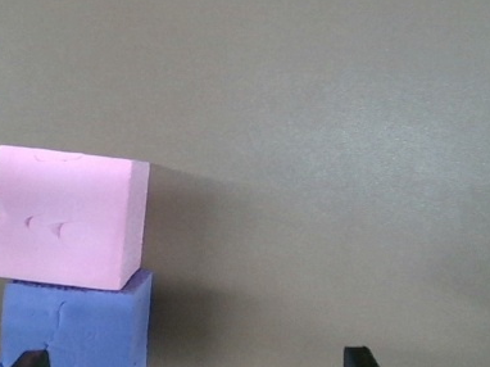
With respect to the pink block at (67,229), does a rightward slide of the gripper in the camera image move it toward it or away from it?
away from it
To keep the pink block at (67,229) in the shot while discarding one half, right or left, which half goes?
right
